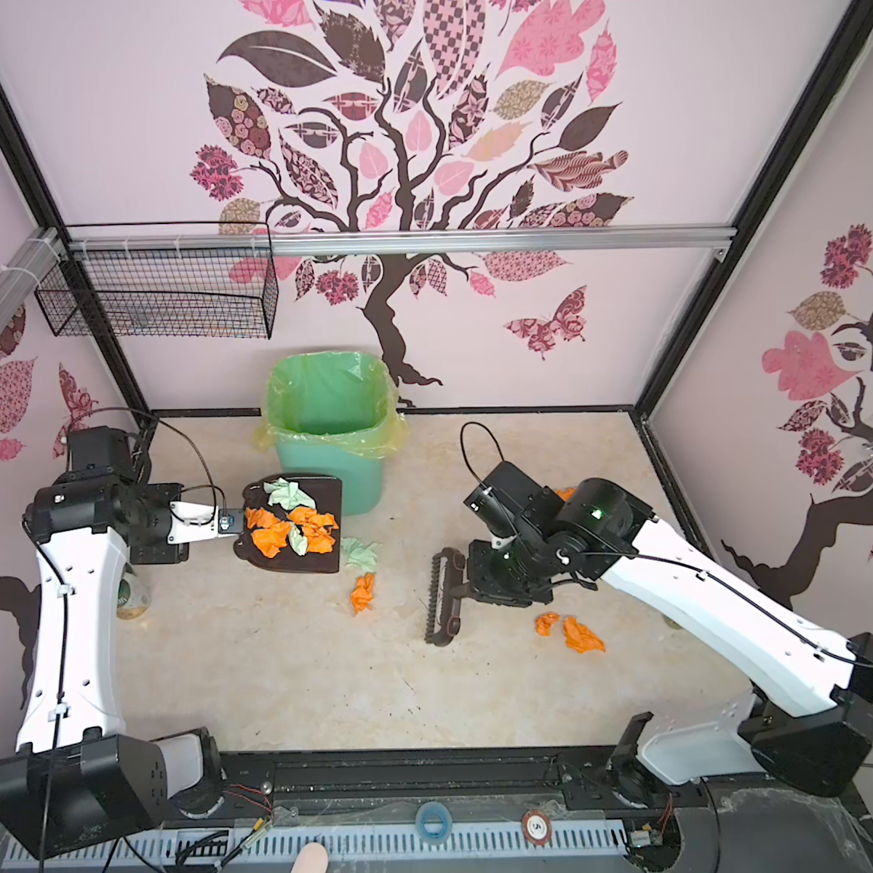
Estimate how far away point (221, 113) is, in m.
0.796
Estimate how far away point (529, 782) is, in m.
0.775
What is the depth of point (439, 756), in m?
0.787
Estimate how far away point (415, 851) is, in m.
0.713
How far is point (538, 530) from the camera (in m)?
0.517
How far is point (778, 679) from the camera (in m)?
0.419
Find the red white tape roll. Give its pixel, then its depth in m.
(537, 827), 0.723 m
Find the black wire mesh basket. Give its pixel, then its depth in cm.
(233, 296), 83.9 cm
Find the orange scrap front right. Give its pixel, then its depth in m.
(577, 634), 0.877 m
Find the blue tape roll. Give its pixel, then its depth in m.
(433, 820), 0.727 m
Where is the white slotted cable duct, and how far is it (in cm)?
(237, 845), 70.8 cm
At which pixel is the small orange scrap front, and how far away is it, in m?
(543, 624), 0.898 m
